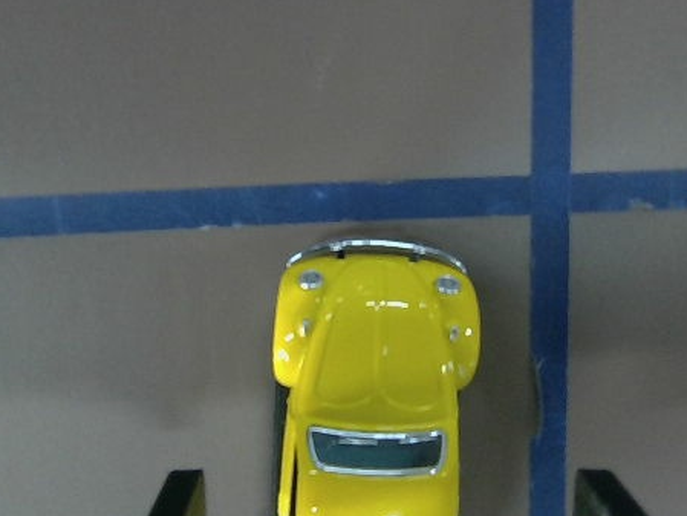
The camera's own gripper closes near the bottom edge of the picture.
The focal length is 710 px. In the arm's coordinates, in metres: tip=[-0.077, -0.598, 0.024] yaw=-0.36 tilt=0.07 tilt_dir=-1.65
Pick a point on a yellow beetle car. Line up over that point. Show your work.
Yellow beetle car: at (377, 329)
Where the gripper would land: (386, 495)
Offset right in the image ~ -0.002 m
Offset up in the image ~ 0.040 m
Image right, in the arm's axes = (cos(yaw), sin(yaw)) = (cos(-0.36), sin(-0.36)) = (0.936, -0.352)
Image up, in the arm's axes = (-sin(yaw), cos(yaw)) = (0.352, 0.936)
Move = offset right * image right + offset up * image up = -0.002 * (0.936, -0.352) + 0.040 * (0.352, 0.936) = (0.012, 0.038) m
Target = tip + move = (-0.077, -0.598) + (0.012, 0.038) = (-0.065, -0.560) m
Length of the move = sqrt(0.012**2 + 0.038**2) = 0.040 m
Already lined up (within 0.02 m)? 0.040 >= 0.02, so no
